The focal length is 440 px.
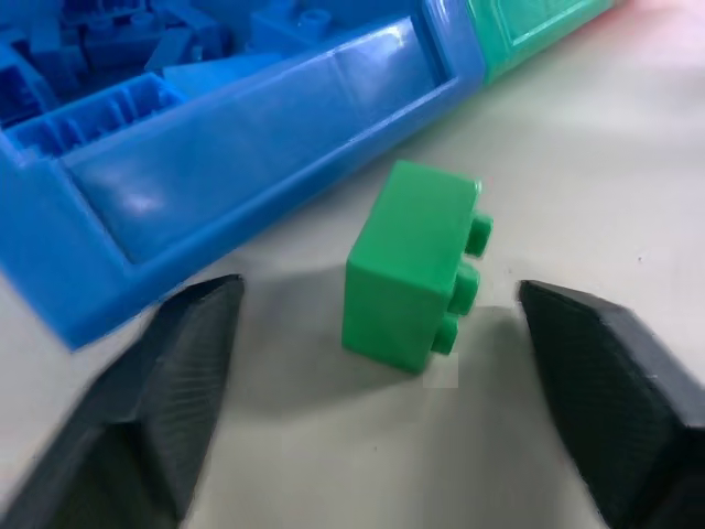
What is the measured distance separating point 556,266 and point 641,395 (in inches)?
2.18

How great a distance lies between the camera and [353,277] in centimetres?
8.1

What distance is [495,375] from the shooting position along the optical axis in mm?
97

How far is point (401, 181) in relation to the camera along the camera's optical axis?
0.295ft

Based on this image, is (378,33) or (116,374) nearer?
(116,374)

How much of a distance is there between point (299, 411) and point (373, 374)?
0.018 metres

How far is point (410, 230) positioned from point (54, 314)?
0.205 feet

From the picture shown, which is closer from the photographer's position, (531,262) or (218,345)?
(218,345)

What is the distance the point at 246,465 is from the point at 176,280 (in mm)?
38

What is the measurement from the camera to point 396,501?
0.261ft

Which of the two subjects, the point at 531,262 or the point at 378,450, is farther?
the point at 531,262

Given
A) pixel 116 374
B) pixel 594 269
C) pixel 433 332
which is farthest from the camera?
pixel 594 269

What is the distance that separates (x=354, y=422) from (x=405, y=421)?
1.1 centimetres

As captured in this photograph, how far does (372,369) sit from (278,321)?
25 millimetres

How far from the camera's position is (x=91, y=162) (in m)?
0.069

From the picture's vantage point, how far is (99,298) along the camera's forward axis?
0.229 ft

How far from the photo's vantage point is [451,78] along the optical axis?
0.335 feet

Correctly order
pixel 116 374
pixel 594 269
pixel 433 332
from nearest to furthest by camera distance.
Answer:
pixel 116 374 < pixel 433 332 < pixel 594 269

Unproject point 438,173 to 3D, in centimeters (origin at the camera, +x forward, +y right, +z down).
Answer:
(9.2, 1.8, -2.0)

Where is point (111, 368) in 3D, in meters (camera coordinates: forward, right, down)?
(0.063, -0.035, 0.015)

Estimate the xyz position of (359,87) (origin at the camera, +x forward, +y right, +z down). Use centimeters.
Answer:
(9.1, 0.1, -3.7)

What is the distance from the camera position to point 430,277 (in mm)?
78

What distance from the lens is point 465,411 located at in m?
0.092
